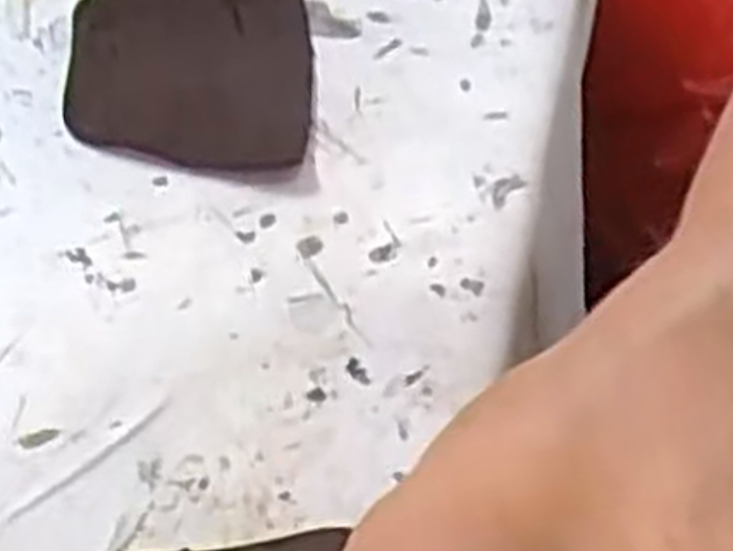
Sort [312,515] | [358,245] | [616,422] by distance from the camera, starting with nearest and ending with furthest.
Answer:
[616,422]
[312,515]
[358,245]

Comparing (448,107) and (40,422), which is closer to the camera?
(40,422)

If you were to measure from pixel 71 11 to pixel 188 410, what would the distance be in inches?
6.52

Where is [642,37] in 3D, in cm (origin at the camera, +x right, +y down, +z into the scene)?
(15.0, -13.0, 70.9)

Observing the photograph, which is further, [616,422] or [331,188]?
[331,188]

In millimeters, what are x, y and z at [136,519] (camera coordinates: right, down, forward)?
(-51, 54, 279)

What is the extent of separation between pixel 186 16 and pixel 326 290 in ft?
0.392

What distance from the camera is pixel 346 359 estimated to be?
1.018 ft

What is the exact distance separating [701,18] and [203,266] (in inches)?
18.46

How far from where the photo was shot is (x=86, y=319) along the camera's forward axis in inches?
12.53

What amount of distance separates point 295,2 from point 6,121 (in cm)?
10.1

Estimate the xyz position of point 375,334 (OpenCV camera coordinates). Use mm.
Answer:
(2, 14, 315)

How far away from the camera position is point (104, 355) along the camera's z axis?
1.019ft

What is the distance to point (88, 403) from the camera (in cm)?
30.1

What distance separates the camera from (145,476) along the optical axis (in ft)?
0.941

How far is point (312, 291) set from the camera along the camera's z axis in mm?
323

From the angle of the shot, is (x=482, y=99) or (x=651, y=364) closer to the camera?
(x=651, y=364)

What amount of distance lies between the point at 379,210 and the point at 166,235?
57 mm

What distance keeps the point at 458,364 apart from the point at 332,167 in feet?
0.247

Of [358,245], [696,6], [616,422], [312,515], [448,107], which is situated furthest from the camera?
[696,6]

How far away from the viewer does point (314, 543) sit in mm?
266

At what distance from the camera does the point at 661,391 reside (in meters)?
0.177

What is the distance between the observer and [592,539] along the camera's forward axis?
16.9 cm
